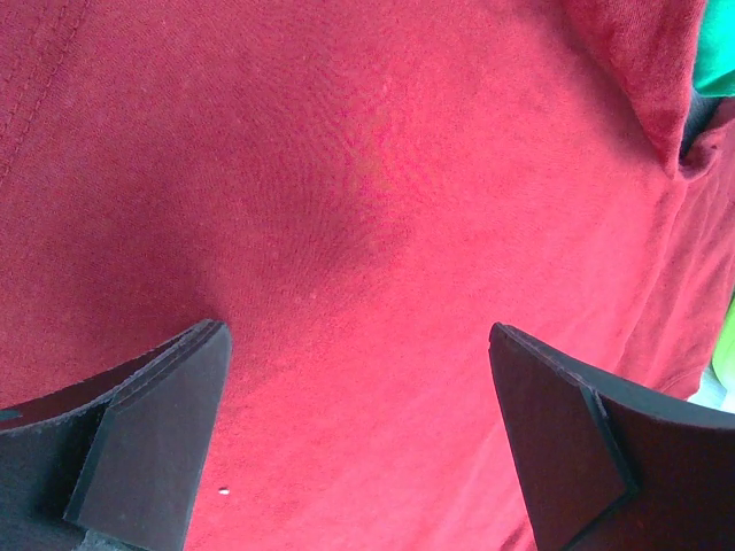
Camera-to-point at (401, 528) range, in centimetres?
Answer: 24.7 cm
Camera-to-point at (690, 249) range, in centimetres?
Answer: 37.5 cm
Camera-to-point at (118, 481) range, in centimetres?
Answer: 8.2 cm
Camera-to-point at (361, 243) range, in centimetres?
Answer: 17.7 cm
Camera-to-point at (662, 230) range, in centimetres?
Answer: 32.9 cm
